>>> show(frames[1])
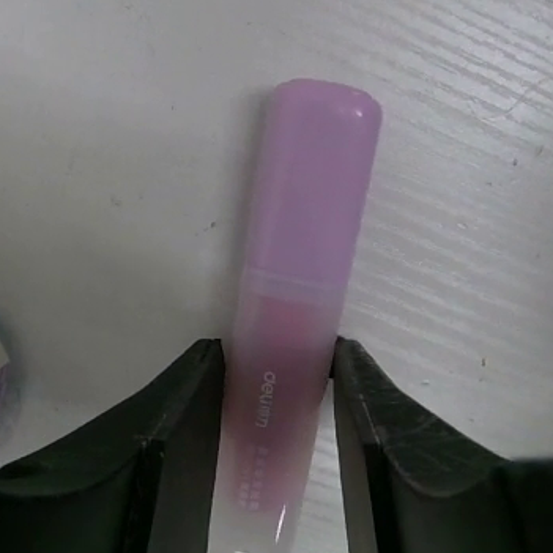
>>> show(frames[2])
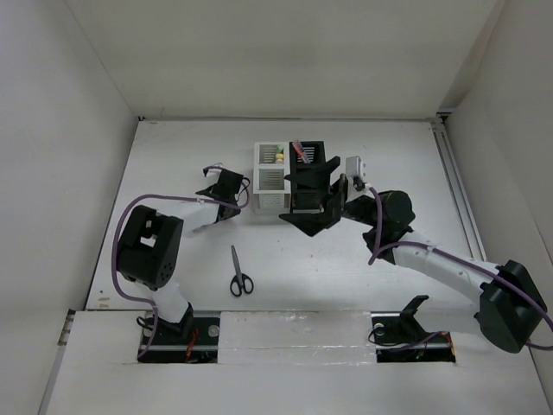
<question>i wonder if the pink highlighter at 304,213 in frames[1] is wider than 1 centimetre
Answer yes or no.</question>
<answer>yes</answer>
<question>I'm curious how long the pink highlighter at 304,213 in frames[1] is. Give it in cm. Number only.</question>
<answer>11.1</answer>
